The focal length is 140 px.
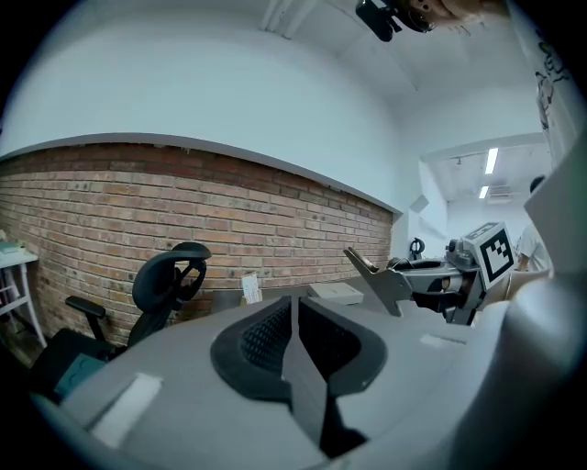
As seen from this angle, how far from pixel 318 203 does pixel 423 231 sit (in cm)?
244.5

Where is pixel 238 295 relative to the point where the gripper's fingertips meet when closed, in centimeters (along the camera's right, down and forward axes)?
(-28.2, 25.5, 48.4)

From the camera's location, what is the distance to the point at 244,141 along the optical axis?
0.522 meters

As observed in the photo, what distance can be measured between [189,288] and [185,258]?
0.562 feet

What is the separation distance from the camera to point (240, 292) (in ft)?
2.052

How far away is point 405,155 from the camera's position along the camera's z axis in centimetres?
124.9

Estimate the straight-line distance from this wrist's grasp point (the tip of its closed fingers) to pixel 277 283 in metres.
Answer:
0.695

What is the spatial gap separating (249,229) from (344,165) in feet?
2.285

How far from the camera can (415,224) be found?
4.275 feet

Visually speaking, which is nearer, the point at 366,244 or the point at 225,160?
the point at 225,160

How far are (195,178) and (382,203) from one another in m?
1.338

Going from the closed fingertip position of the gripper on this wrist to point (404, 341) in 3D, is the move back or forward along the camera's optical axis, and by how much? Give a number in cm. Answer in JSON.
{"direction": "back", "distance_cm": 6.7}

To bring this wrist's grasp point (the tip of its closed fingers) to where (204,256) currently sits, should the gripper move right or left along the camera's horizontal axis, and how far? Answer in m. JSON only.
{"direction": "left", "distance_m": 0.226}

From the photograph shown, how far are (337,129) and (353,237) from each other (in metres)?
0.799

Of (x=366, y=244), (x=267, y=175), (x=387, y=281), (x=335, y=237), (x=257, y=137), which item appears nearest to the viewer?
(x=387, y=281)

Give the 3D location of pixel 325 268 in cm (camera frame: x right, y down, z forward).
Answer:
(20.1, 26.1, 91.6)

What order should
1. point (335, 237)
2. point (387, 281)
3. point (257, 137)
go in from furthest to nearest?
point (335, 237), point (257, 137), point (387, 281)

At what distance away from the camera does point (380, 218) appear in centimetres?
125.7

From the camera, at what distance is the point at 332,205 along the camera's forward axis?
939 mm

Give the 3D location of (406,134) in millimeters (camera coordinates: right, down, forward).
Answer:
(1362, -1180, 1216)

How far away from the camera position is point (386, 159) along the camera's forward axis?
3.638 ft

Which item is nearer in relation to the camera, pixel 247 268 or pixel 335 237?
pixel 247 268

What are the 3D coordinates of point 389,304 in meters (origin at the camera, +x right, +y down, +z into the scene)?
(0.154, 0.122, 0.187)

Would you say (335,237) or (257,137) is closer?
(257,137)

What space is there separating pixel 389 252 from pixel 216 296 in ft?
5.366

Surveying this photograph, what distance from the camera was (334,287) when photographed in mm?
688

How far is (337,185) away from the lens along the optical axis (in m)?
0.856
